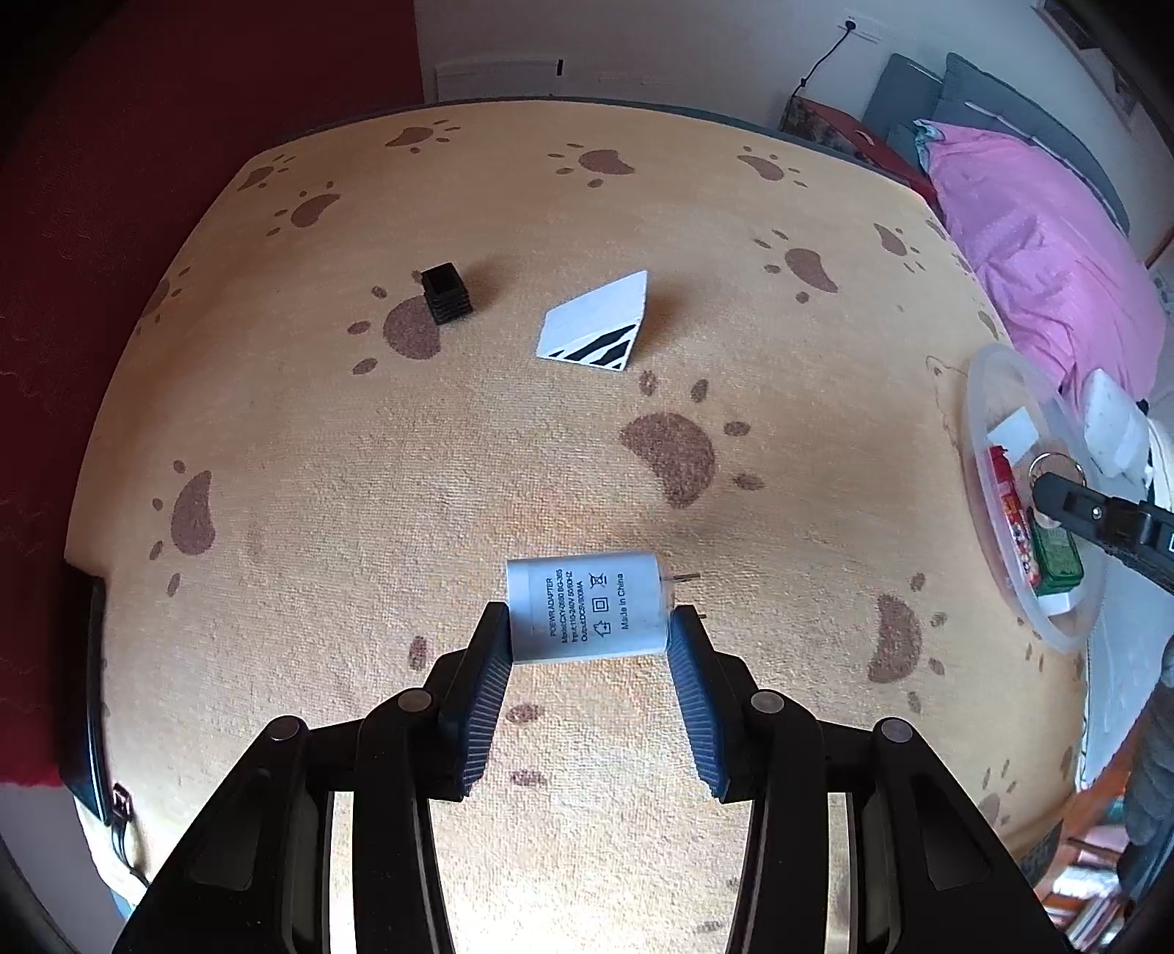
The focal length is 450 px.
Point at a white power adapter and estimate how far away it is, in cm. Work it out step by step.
Location: (584, 613)
Endpoints: (509, 612), (673, 600)
Span in pixels = √((673 − 509)² + (612 − 600)²) = 164 px
True span ≈ 4.5 cm
Distance from the camera = focal length × true span / span in pixels = 450 × 4.5 / 164 = 12.3 cm
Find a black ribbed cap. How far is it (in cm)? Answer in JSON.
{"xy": [446, 292], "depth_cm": 18.8}
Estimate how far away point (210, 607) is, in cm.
15.4
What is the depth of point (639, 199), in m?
0.26
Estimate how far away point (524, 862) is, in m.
0.14
